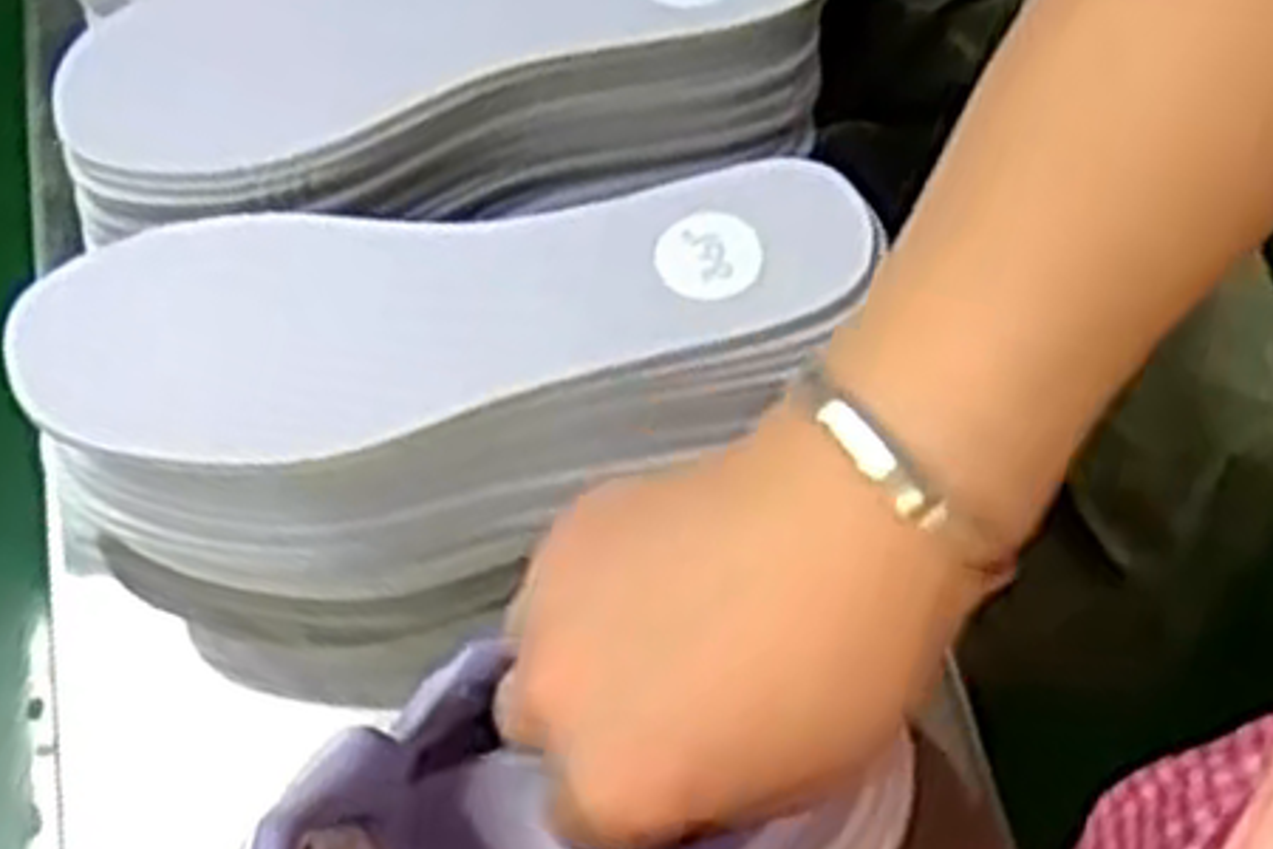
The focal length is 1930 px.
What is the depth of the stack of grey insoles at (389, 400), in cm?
51.7
